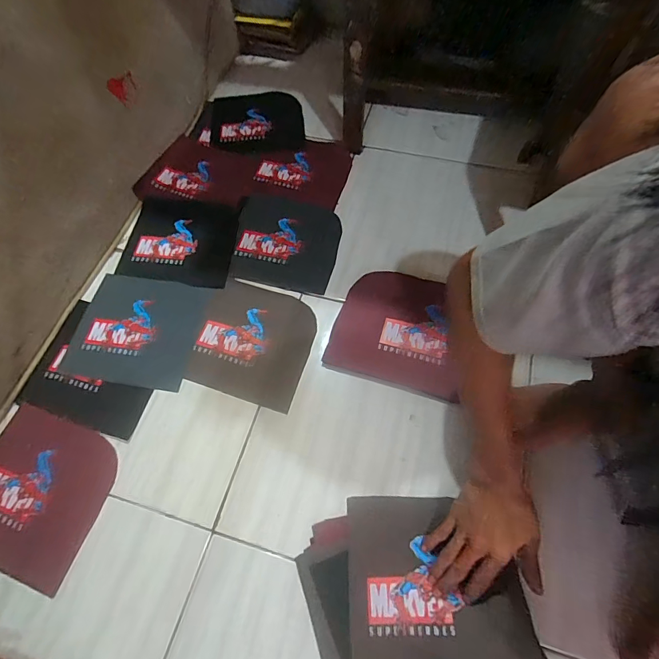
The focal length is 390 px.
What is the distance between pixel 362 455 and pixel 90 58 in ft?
2.66

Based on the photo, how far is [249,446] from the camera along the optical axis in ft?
1.95

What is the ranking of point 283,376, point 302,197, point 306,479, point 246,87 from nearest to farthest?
point 306,479
point 283,376
point 302,197
point 246,87

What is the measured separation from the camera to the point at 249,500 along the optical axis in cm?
56.1

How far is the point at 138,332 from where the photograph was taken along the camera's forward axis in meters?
0.69

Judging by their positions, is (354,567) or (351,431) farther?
(351,431)

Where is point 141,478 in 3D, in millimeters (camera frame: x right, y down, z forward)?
(-277, 220, 575)

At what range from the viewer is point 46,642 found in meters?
0.49

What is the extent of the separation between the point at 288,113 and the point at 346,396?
724mm

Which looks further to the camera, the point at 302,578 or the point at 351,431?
the point at 351,431

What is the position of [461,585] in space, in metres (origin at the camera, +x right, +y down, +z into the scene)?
(0.166, 0.322, 0.490)

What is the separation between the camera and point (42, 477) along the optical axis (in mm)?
588

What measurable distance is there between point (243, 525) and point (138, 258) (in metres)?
0.53

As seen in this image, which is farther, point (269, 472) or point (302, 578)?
point (269, 472)

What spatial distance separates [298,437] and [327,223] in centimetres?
42.1

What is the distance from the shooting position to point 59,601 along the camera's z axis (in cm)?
51.6

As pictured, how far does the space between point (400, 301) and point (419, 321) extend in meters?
0.05

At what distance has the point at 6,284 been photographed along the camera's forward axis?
0.59 m

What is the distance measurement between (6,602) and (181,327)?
43.6 cm

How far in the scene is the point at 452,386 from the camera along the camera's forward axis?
0.61m

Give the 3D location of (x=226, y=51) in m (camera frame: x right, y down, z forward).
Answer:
(-0.257, -0.696, 0.976)

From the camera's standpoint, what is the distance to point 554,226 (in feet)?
0.83

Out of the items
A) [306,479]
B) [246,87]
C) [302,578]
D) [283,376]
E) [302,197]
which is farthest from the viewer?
[246,87]
